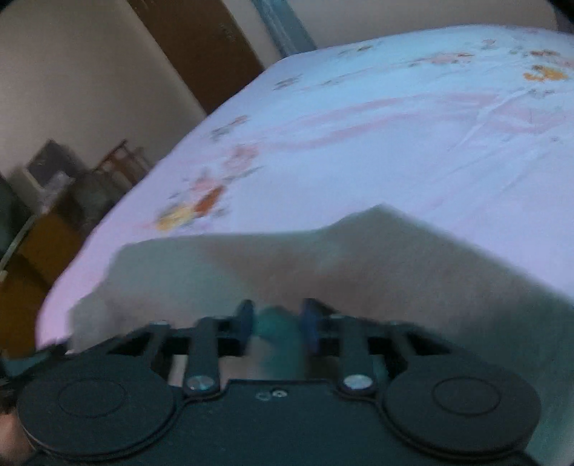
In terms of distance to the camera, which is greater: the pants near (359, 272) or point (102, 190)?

Point (102, 190) is further.

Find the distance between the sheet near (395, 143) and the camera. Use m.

Approximately 0.251m.

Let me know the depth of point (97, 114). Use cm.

145.6cm or so.

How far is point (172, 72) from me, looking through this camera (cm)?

181.4cm or so.

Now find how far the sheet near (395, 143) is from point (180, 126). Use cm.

My estimate is 224.5cm.

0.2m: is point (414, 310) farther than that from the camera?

No

